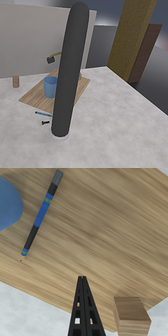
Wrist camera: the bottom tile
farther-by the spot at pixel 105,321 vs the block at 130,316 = 69 mm
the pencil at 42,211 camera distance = 134 mm
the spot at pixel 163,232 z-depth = 152 mm
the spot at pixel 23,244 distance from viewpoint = 164 mm
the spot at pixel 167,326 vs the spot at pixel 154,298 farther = The spot at pixel 167,326
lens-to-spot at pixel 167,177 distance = 125 mm
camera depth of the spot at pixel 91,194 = 133 mm
